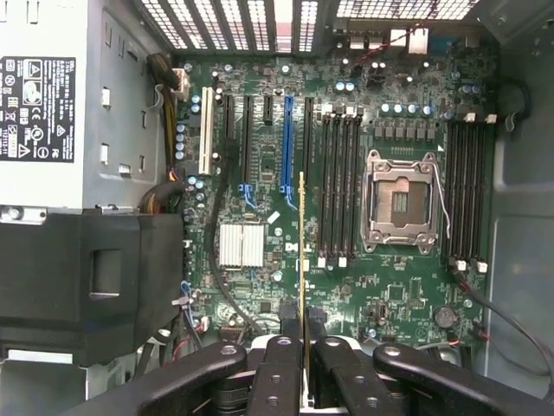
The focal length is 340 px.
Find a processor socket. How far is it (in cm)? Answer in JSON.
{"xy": [399, 195], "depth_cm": 34.3}
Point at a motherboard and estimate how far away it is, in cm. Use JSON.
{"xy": [387, 134], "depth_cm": 33.8}
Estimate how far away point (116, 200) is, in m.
0.25
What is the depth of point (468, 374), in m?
0.09
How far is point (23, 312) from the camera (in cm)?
21.1
